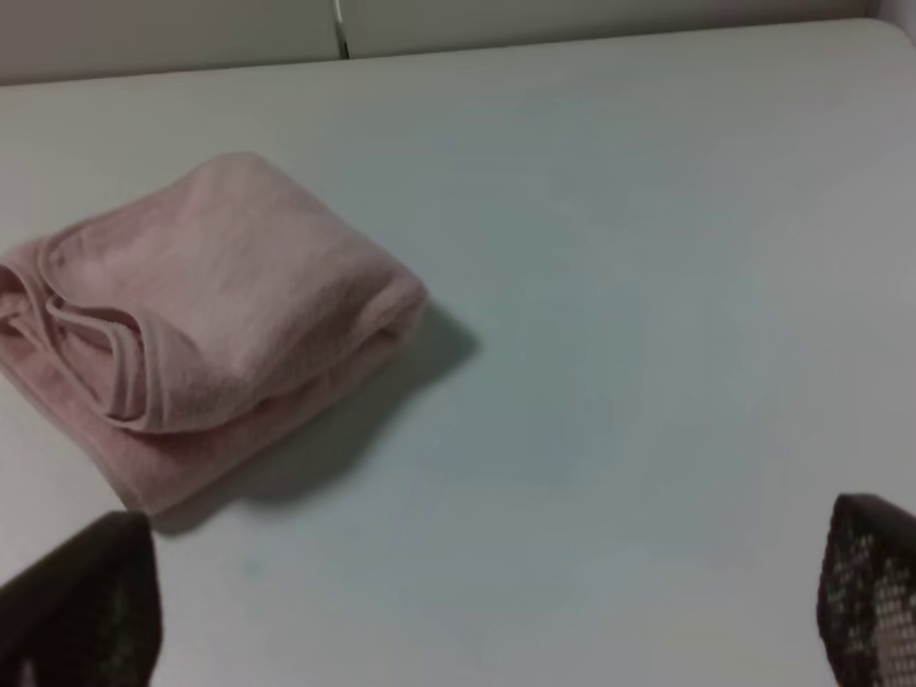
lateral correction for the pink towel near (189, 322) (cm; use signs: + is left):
13.6
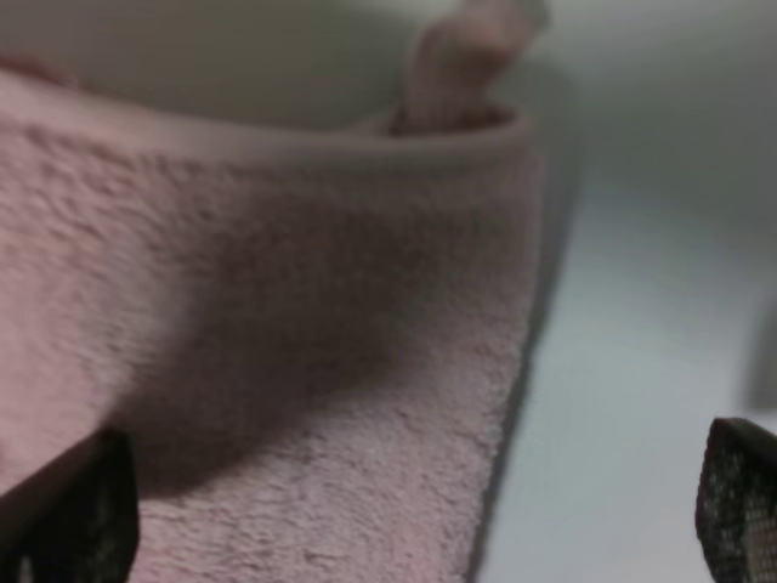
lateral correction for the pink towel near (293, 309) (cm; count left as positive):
1.9
